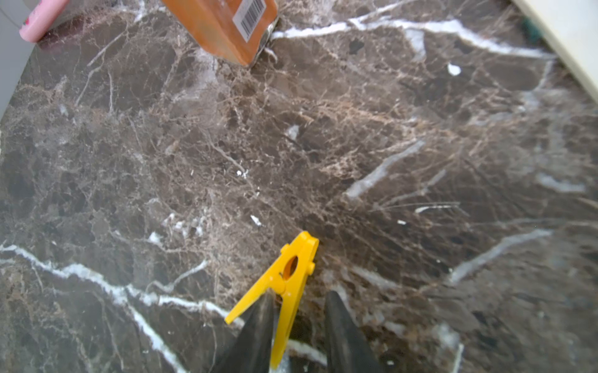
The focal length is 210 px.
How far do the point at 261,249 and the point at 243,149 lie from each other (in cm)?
5.5

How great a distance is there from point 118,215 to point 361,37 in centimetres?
18.6

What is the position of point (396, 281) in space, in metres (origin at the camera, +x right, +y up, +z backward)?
(0.044, -0.040, -0.093)

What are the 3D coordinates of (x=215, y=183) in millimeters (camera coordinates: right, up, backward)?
(-50, 1, -126)

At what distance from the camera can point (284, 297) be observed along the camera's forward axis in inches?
3.71

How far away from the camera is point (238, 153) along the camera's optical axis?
12.5 cm

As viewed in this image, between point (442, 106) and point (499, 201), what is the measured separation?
0.151ft

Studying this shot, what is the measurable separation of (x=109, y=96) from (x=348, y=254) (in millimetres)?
208

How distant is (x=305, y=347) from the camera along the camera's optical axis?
0.323 feet

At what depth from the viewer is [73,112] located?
0.571 feet

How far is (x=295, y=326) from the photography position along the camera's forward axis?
10.1 centimetres

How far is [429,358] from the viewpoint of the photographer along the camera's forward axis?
8.5 centimetres

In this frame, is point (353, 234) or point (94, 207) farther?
point (94, 207)

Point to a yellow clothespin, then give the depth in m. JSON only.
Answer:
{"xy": [288, 278], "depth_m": 0.096}

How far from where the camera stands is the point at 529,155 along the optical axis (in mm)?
87

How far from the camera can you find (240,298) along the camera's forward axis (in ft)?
0.363

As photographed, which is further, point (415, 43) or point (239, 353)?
point (415, 43)

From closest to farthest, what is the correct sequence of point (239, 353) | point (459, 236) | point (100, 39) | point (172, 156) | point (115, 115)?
1. point (239, 353)
2. point (459, 236)
3. point (172, 156)
4. point (115, 115)
5. point (100, 39)
